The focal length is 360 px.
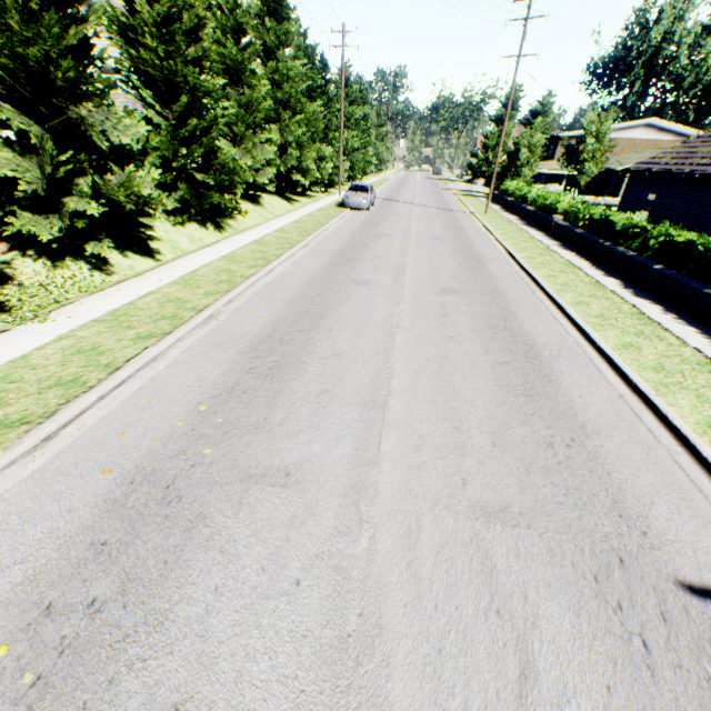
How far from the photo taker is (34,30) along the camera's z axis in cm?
753

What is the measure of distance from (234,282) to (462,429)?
7.75 metres

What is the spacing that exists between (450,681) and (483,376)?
15.5 feet

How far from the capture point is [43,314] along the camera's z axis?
7770mm

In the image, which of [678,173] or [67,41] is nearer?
[67,41]

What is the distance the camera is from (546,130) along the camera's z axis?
37875 millimetres

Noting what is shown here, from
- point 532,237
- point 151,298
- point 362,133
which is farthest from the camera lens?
point 362,133

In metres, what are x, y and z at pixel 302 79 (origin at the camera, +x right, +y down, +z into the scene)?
(-3.84, -20.11, 25.89)

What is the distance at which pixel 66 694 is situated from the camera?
253 cm

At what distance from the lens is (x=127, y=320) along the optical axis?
771 cm

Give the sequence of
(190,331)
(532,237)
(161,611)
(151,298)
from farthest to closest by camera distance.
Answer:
(532,237) > (151,298) > (190,331) > (161,611)

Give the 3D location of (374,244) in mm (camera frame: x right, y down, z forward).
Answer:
(867, -4931, 15859)

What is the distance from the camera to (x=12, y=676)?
260cm

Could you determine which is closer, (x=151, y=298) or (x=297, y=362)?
(x=297, y=362)

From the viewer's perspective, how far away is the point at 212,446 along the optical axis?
15.5ft

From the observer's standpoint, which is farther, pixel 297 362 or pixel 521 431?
pixel 297 362

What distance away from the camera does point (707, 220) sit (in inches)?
523

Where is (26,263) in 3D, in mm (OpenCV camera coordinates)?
(-8455, -2353, 9125)

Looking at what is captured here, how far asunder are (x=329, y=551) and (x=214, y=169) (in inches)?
612

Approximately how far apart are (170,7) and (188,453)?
14.2 m

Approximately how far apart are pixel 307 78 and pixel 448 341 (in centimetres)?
2651

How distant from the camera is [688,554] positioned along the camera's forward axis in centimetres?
371

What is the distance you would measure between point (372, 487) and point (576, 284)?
10.9 m
